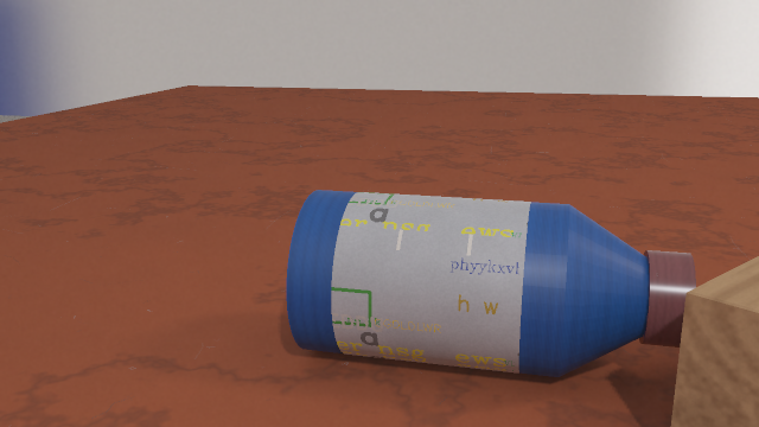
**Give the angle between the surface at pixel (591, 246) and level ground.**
45 deg

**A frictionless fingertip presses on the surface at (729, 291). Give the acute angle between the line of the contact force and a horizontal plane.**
90 deg

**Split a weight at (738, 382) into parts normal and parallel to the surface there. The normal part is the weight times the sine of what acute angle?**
0 deg

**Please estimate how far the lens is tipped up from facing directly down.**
75 deg

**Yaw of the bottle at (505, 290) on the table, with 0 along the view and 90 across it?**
76 deg

